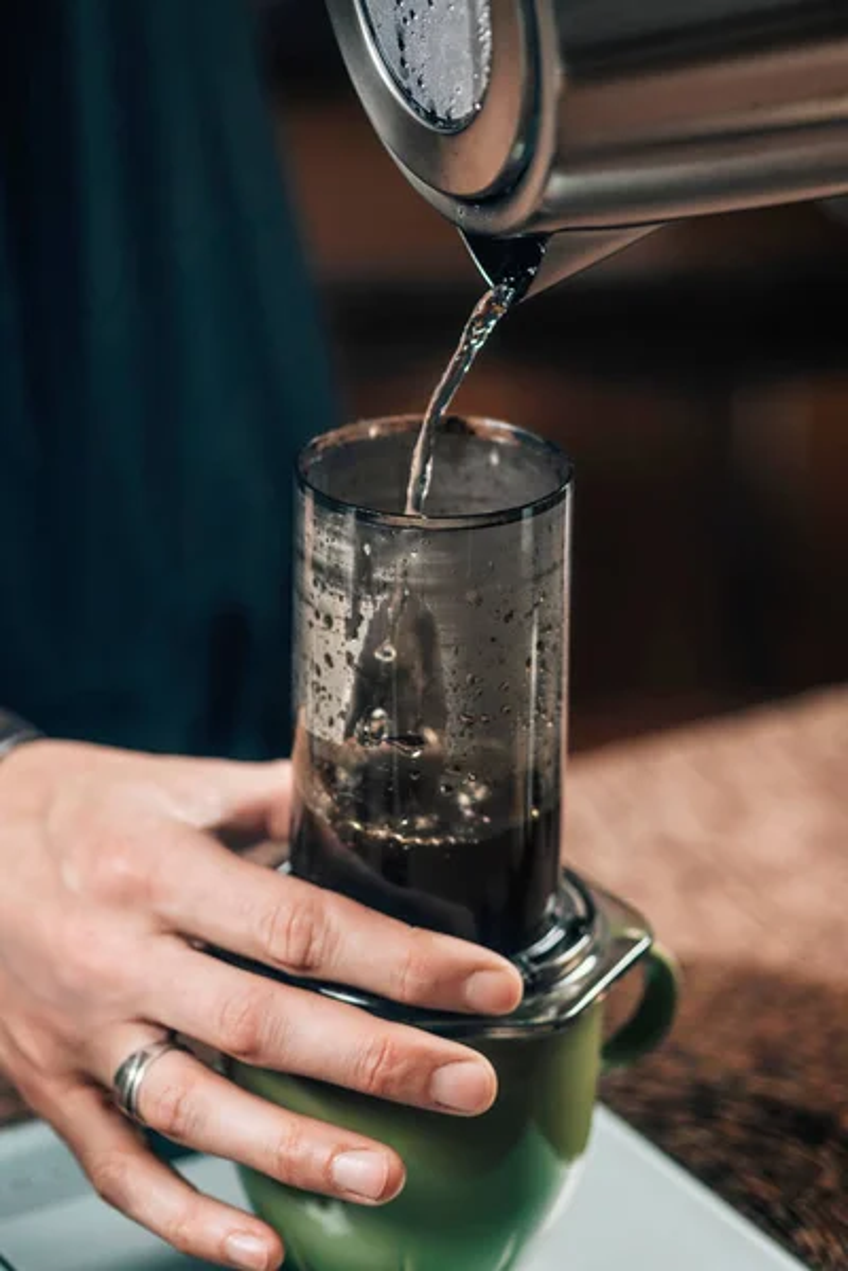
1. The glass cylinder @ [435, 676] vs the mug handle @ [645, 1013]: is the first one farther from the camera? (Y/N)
N
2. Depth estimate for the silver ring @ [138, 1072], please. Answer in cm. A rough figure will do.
66 cm
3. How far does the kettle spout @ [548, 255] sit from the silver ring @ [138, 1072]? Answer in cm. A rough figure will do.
21 cm
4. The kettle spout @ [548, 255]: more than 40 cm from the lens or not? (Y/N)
Y
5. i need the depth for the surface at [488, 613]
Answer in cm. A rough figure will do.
62 cm
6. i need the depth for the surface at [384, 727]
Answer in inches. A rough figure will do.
24 in
